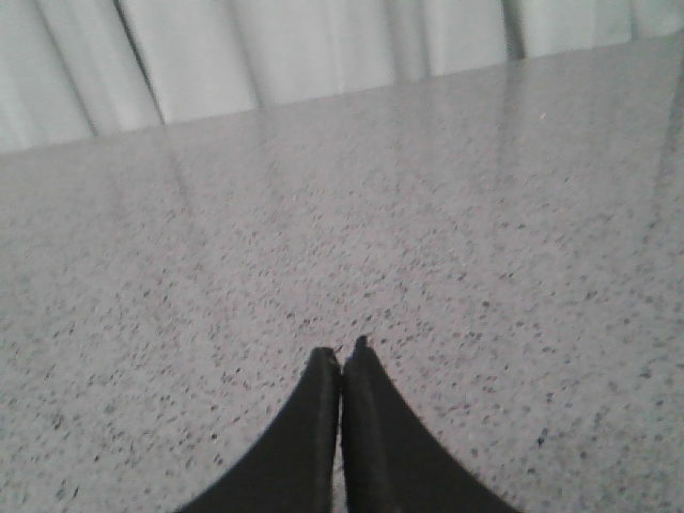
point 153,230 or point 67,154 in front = Point 153,230
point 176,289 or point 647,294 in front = Point 647,294
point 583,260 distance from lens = 24.8 centimeters
